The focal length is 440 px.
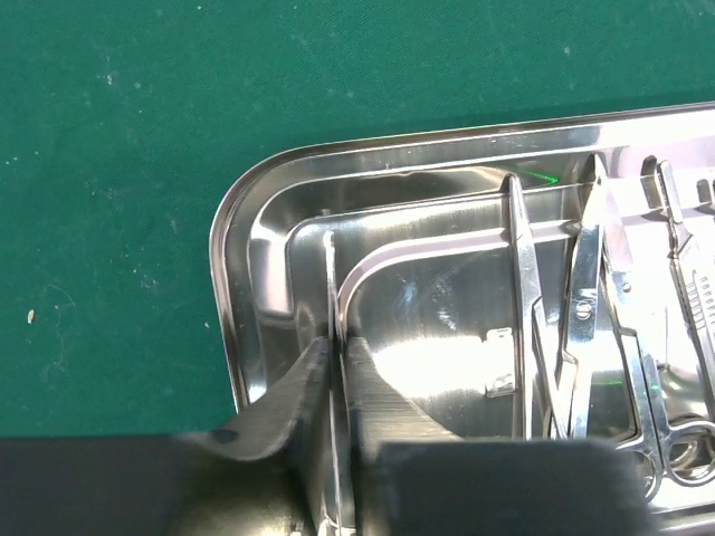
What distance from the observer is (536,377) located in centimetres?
16.2

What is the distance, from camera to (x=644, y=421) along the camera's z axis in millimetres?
166

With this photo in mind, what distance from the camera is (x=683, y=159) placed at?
0.504ft

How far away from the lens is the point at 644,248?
156 mm

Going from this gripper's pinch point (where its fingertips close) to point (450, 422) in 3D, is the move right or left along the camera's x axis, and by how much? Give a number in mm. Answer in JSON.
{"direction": "right", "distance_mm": 40}

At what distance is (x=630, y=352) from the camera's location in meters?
0.16

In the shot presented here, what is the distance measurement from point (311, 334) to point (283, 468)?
8.7 cm

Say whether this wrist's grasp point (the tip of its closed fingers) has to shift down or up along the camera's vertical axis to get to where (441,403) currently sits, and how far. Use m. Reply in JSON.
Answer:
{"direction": "down", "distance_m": 0.024}

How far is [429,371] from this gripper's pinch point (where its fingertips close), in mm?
35

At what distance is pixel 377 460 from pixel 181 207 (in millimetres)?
122

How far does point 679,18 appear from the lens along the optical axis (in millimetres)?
148

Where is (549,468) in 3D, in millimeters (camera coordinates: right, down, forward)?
(14, 15, 32)

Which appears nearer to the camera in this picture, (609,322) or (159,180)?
(159,180)

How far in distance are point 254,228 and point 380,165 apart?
46mm

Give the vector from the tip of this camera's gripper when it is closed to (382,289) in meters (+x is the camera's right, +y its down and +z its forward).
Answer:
(0.014, -0.018, 0.003)

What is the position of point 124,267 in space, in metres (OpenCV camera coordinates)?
(-0.079, -0.001, 0.141)

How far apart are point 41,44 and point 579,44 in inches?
6.72

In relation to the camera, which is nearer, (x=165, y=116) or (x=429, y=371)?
(x=165, y=116)

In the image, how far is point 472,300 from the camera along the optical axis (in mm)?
154

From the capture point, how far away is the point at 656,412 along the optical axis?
165 millimetres

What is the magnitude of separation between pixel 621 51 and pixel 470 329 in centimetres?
10.9

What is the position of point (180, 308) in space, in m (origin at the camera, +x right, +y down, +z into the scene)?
(-0.062, 0.012, 0.145)

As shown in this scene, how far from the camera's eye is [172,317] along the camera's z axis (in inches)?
5.73

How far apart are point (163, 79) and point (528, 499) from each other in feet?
0.49

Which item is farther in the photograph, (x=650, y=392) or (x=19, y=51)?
(x=650, y=392)
